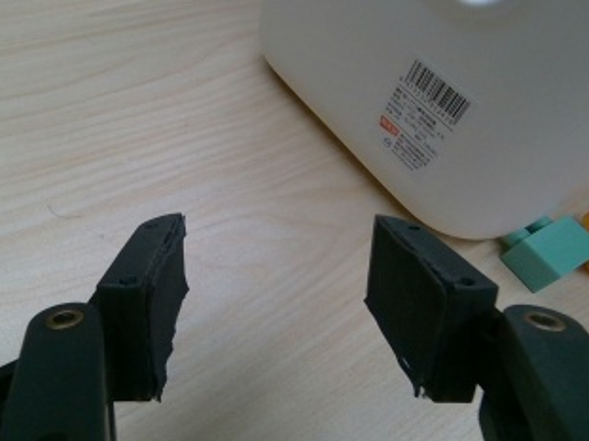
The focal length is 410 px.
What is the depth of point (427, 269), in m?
0.08
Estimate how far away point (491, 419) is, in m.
0.07
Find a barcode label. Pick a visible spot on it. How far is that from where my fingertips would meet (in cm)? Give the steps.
Where the fingertips would meet: pixel (278, 254), depth ≈ 11.4 cm
Barcode label: pixel (444, 97), depth ≈ 13.4 cm
Ahead = object depth - fingertip depth = 13.4 - 11.4 = 2.0 cm
Right of the fingertips ≈ 5.6 cm
Down from the fingertips ≈ -5.0 cm
Distance = sqrt(ahead^2 + right^2 + down^2) = sqrt(2.0^2 + 5.6^2 + (-5.0)^2) = 7.8 cm
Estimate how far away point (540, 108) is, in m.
0.12
